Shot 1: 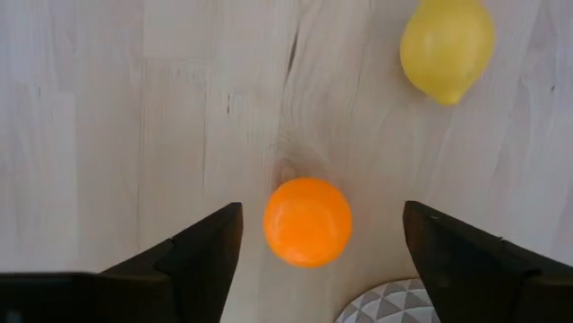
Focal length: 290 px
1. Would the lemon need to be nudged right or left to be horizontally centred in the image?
Left.
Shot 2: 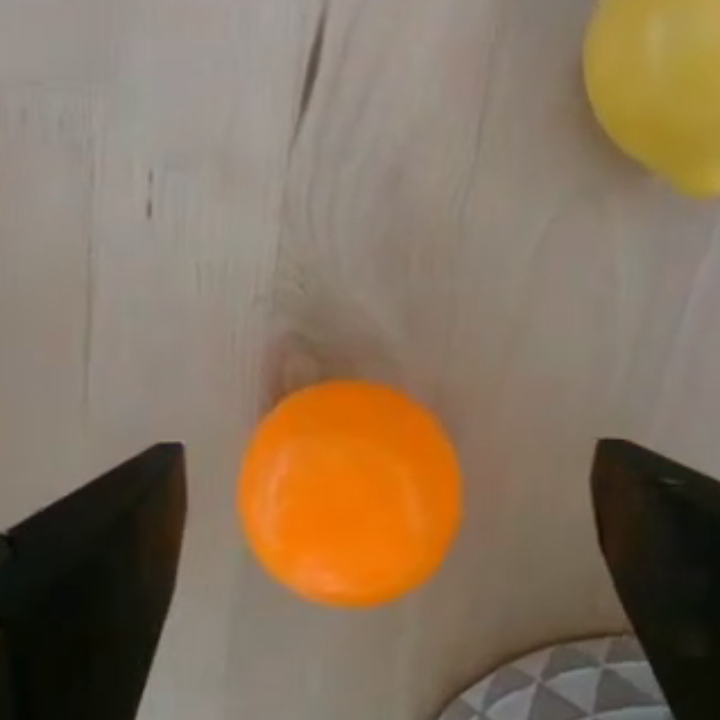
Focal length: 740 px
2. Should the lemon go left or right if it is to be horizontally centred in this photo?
Left.
